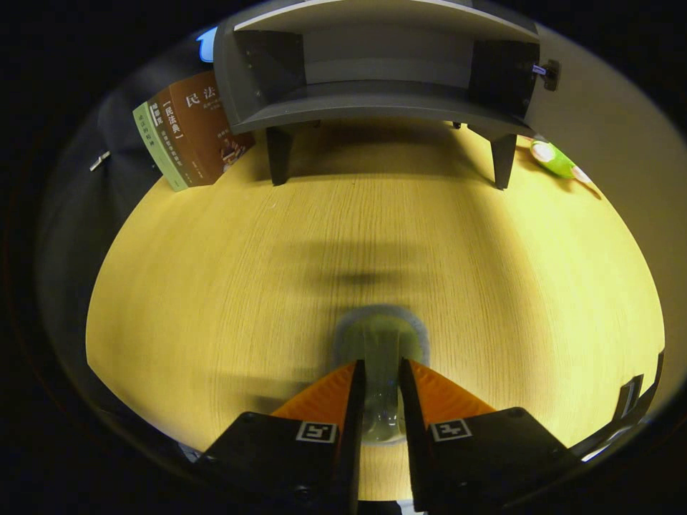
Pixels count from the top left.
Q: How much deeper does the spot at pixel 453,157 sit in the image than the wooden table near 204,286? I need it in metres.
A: 0.071 metres
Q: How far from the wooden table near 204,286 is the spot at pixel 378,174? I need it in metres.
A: 0.276 metres
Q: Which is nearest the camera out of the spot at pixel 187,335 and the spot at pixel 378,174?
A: the spot at pixel 187,335
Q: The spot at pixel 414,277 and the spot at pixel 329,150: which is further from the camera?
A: the spot at pixel 329,150
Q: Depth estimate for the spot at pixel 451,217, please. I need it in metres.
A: 0.245 metres
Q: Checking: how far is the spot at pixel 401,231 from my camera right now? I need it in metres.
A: 0.243 metres
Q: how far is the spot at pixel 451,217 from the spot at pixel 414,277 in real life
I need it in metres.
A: 0.099 metres
